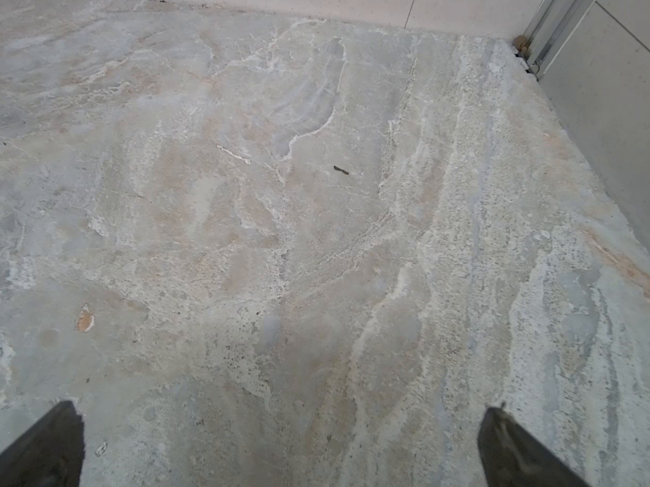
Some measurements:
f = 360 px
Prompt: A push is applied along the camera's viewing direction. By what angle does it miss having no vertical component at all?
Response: 56 deg.

